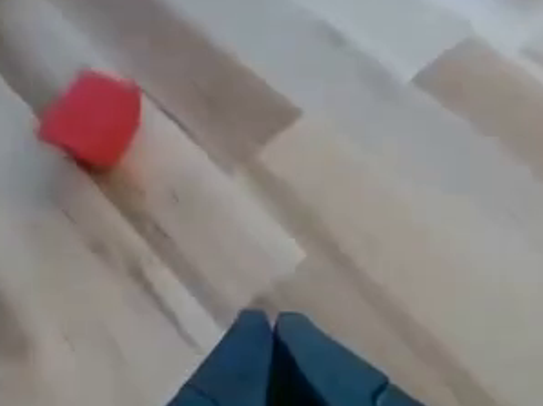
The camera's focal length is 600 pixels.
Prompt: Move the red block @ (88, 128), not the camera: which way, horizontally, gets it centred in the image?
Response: Right.

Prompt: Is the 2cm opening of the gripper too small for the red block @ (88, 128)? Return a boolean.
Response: True

